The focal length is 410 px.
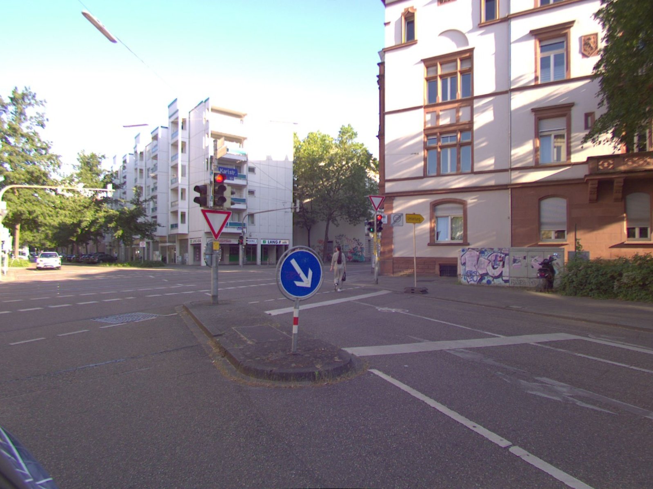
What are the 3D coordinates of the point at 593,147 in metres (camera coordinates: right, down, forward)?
(12.78, -4.50, 19.20)

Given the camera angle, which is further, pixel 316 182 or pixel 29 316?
pixel 316 182

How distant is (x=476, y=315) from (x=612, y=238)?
13.3 metres

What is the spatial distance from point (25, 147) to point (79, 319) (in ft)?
166

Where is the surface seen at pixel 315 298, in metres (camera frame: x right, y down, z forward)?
(-0.36, 1.72, 13.44)

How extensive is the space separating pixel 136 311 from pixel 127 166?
69.9 meters

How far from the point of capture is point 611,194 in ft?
61.5

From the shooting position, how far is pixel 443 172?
23.1 meters

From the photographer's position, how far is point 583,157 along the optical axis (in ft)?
63.5

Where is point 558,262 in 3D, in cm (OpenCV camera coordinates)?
(922, 68, 1595)

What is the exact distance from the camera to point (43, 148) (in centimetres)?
4873

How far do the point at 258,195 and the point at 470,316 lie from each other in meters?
42.9

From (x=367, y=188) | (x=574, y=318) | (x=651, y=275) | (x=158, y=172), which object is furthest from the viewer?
(x=367, y=188)

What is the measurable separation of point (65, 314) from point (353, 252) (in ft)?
186

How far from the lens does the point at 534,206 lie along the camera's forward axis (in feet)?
66.9

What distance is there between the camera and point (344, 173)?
184ft

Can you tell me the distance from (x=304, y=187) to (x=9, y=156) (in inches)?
1434

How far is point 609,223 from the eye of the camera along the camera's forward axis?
1880 cm

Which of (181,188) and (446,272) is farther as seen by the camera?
(181,188)

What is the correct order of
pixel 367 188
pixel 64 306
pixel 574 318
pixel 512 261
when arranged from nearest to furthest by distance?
pixel 574 318 → pixel 64 306 → pixel 512 261 → pixel 367 188

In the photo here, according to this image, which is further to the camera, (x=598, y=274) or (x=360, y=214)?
(x=360, y=214)

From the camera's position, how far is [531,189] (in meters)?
20.4

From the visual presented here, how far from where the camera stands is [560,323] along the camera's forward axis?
349 inches
